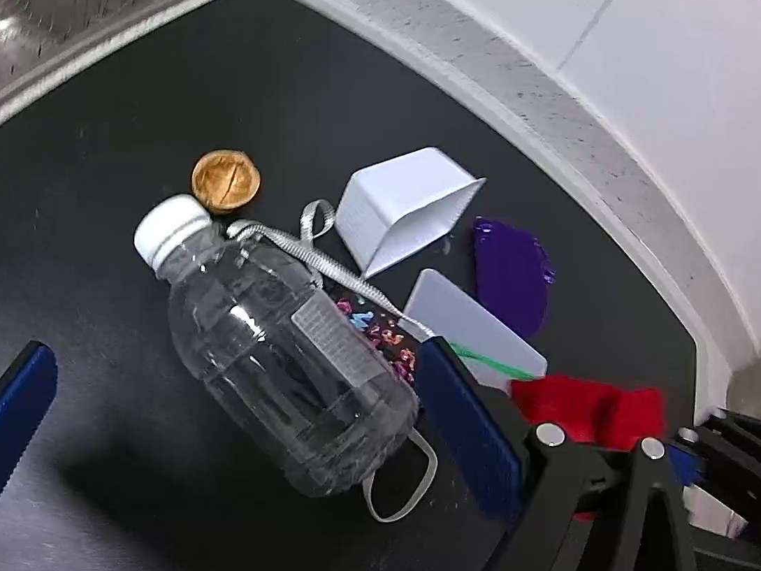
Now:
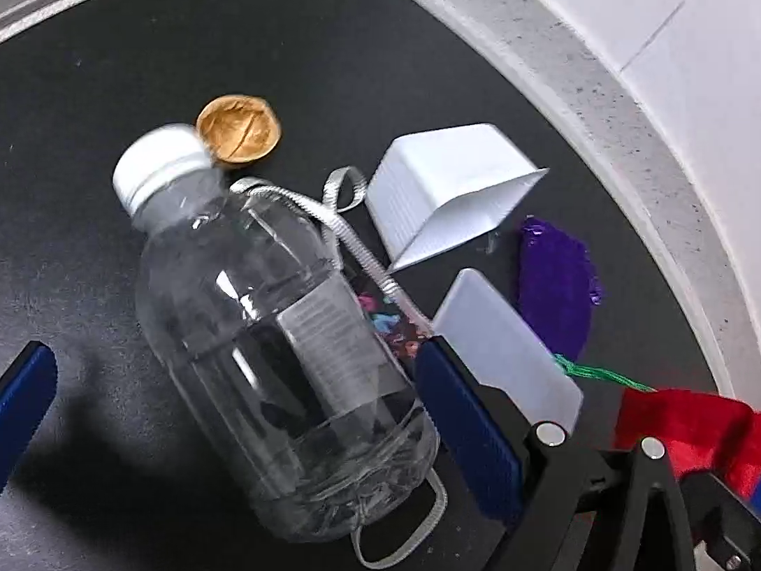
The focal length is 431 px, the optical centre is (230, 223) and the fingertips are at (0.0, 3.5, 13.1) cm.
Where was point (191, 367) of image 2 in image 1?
[222, 377]
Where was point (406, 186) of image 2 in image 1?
[366, 210]
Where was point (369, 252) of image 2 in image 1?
[342, 267]
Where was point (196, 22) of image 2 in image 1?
[175, 86]
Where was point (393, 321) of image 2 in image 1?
[368, 317]
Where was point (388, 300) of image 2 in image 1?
[361, 302]
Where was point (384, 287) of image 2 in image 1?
[358, 292]
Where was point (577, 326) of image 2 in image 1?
[534, 303]
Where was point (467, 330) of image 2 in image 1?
[434, 317]
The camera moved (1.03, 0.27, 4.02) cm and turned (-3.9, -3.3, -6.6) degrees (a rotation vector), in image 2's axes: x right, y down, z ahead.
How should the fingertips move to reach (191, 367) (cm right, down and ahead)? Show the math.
Match in image 1: (222, 377)
Lens distortion: small
With the camera's turn undone = (222, 377) rotated by (3.9, 3.3, 6.6) degrees = (231, 344)
Shift in x = 231 − 191 = 40 px
Pixels from centre = 231 − 230 = 1 px
Depth = (focal length × move right − pixels from centre × move ahead) ÷ shift = (431 × 1.03 − 1 × 4.02) ÷ 40 = (443.93 − 4.02) ÷ 40 = 439.91 ÷ 40 = 11.0 cm
Right of the camera = (x − centre x) × depth ÷ focal length = (191 − 230) × 11.0 ÷ 431 = -1.0 cm
Down from the camera = (y − centre y) × depth ÷ focal length = (367 − 223) × 11.0 ÷ 431 = 3.7 cm
Offset = (right, down, depth) − fingertips = (-1.0, 3.7, 11.0) − (0.0, 3.5, 13.1) = (-1.0, 0.2, -2.1) cm
Between the fingers? yes
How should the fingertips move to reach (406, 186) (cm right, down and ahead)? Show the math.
Match in image 1: (366, 210)
Lens distortion: too large to triangulate
Depth by eye ≈ 15.4 cm
Right of the camera ≈ 6.7 cm
Down from the camera ≈ -1.4 cm
Offset = (right, down, depth) − fingertips = (6.7, -1.4, 15.4) − (0.0, 3.5, 13.1) = (6.7, -4.9, 2.3) cm
Between the fingers? no
